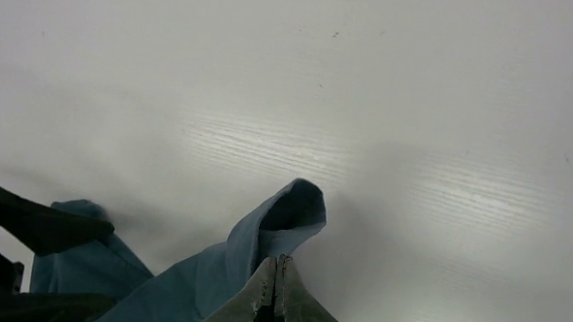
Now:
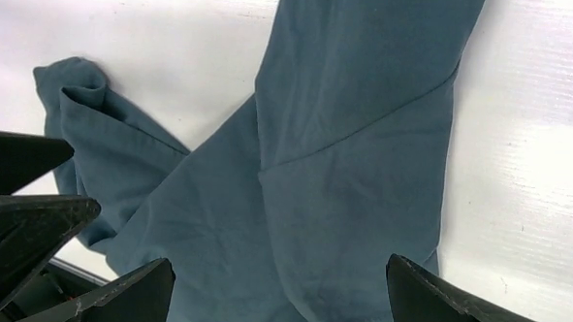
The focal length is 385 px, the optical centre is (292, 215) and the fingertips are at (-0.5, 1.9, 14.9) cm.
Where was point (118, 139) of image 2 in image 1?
[100, 259]
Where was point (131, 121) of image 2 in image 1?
[114, 249]
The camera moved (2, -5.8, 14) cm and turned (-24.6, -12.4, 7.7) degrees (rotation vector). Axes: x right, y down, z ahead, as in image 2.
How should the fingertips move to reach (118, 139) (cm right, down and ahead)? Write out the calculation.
Same point in image 1: (100, 259)
Lens distortion: small
Without the rotation = (100, 259) rotated by (24.6, 12.4, -7.7) degrees = (188, 112)
Disparity in x = 188 - 118 = 70 px
Pixels from centre = 188 - 292 = -104 px
Depth = (focal length * move right - pixels from centre * move ahead) / disparity = (385 * 2 - (-104) * 14) / 70 = (770 - (-1456)) / 70 = 2226 / 70 = 31.8 cm
Right of the camera: about -14.6 cm
Down from the camera: about -6.4 cm
Offset = (right, down, depth) - fingertips = (-14.6, -6.4, 31.8) - (-0.5, 1.9, 14.9) = (-14.1, -8.3, 16.9) cm
Would the fingertips close on that exact spot? no
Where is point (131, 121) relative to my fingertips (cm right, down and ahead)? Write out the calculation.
Same point in image 1: (114, 249)
Lens distortion: small
Without the rotation = (114, 249) rotated by (24.6, 12.4, -7.7) degrees = (198, 100)
Disparity in x = 198 - 131 = 67 px
Pixels from centre = 198 - 292 = -94 px
Depth = (focal length * move right - pixels from centre * move ahead) / disparity = (385 * 2 - (-94) * 14) / 67 = (770 - (-1316)) / 67 = 2086 / 67 = 31.1 cm
Right of the camera: about -13.2 cm
Down from the camera: about -7.7 cm
Offset = (right, down, depth) - fingertips = (-13.2, -7.7, 31.1) - (-0.5, 1.9, 14.9) = (-12.7, -9.6, 16.2) cm
Would the fingertips close on that exact spot? no
